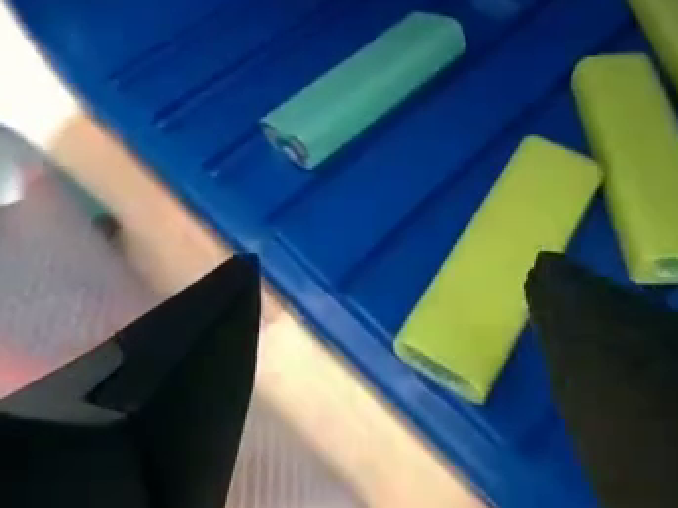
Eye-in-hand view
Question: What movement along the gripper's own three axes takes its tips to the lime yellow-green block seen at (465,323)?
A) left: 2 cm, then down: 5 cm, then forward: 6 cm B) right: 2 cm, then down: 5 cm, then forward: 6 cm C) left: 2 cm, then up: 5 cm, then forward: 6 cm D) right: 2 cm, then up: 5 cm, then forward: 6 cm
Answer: B) right: 2 cm, then down: 5 cm, then forward: 6 cm

